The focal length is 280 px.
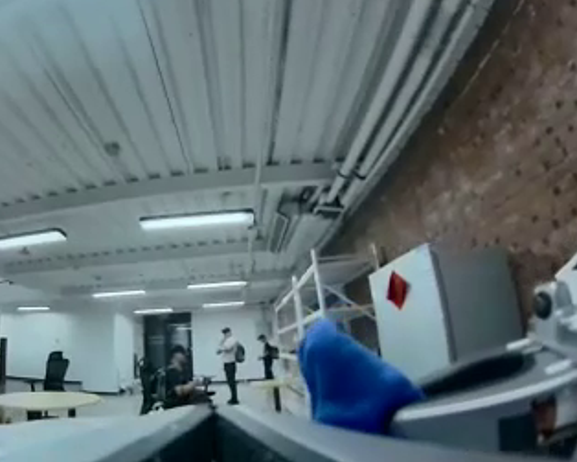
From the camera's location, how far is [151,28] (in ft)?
4.066

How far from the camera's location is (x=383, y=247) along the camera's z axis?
2.569m

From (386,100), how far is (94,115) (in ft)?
6.332

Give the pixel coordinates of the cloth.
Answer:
(346, 374)

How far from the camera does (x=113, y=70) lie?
1368mm

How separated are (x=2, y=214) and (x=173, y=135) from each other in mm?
2264

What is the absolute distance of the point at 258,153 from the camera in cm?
233.0

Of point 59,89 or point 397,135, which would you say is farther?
point 397,135

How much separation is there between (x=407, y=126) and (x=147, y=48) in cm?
167.2

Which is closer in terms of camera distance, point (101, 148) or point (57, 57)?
point (57, 57)

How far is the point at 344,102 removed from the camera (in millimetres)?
2129

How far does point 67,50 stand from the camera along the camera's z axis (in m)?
1.124

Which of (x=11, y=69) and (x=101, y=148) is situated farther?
(x=101, y=148)

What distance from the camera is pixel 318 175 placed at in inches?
106.86

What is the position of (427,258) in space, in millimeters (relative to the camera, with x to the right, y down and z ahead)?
(584, 103, 1169)

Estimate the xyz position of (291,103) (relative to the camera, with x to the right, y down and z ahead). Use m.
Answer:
(0.052, -0.942, 2.046)

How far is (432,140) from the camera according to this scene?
1.845 m

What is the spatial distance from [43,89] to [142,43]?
2.438 feet
